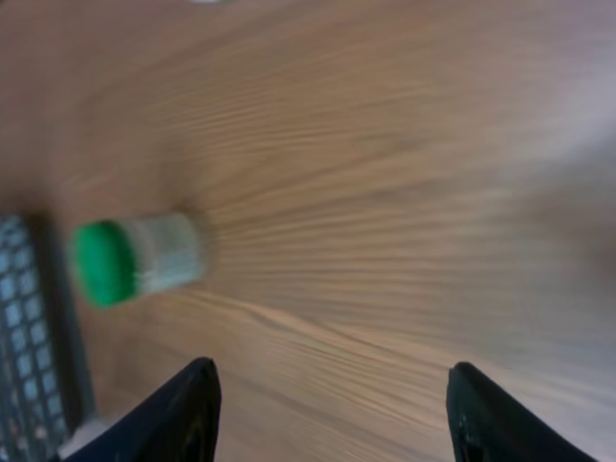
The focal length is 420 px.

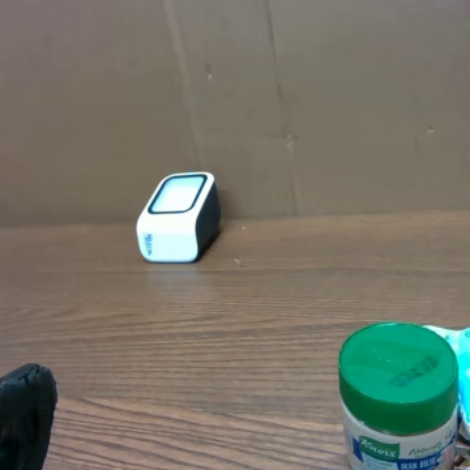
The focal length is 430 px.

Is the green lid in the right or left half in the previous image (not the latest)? Left
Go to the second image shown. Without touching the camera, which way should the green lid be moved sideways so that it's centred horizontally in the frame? Left
